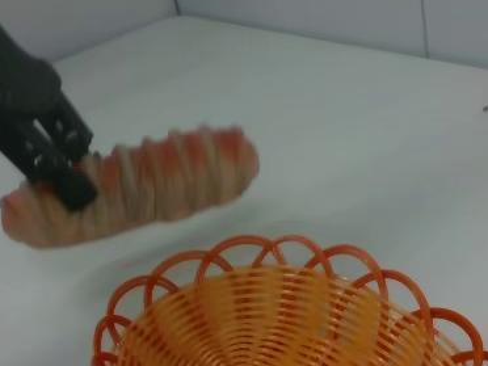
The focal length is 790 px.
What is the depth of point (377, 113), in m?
0.583
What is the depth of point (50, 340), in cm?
42.8
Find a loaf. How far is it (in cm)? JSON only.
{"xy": [162, 181], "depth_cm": 41.6}
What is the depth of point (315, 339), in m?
0.357
